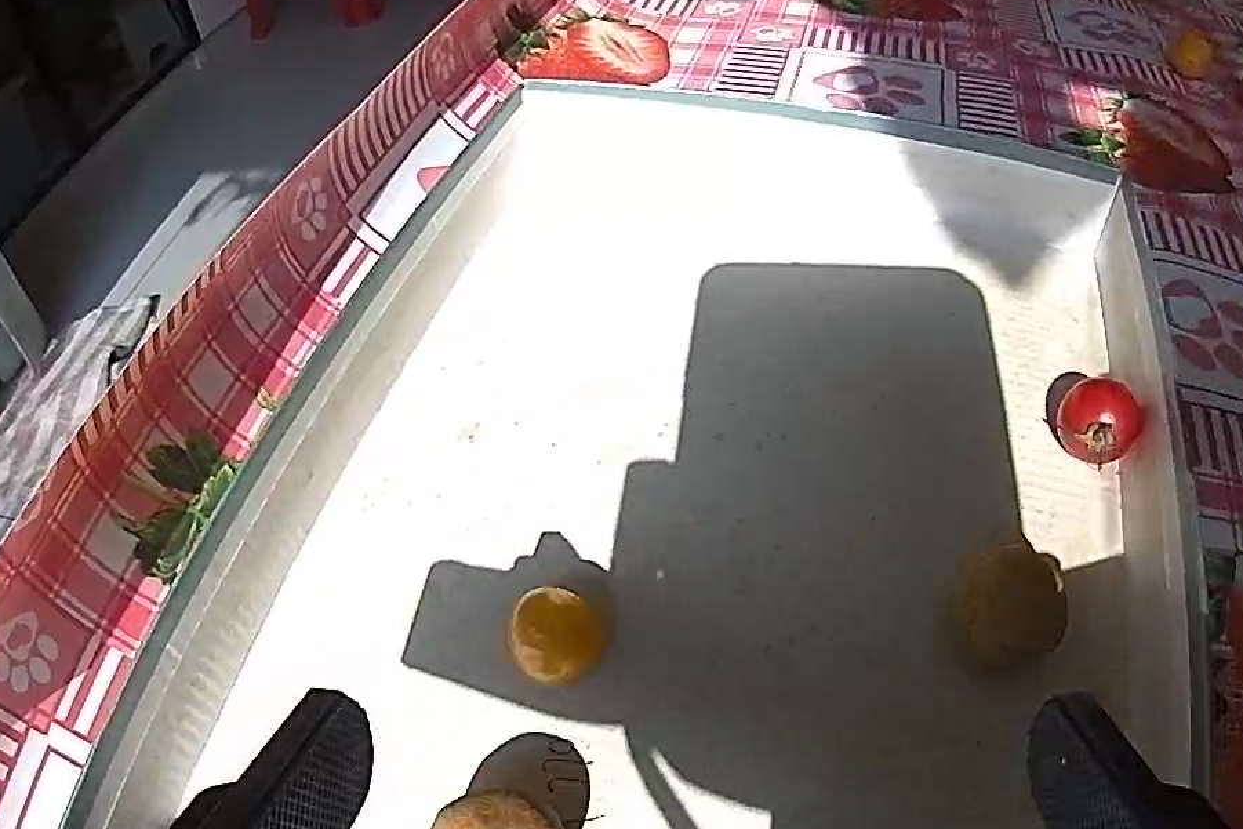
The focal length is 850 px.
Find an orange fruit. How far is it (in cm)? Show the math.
Pixel: (558, 635)
Edges: (558, 585), (558, 686)
Size in the image = 686 − 585 = 101 px
Physical size ≈ 2.1 cm
Depth = focal length × physical size / size in the image = 850 × 2.1 / 101 = 17.7 cm
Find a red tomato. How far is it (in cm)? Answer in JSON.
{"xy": [1098, 417], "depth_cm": 19.4}
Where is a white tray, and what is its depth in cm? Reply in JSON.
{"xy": [1127, 290], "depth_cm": 22.1}
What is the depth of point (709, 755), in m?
0.17
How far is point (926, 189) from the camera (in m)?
0.26
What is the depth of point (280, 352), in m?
0.22
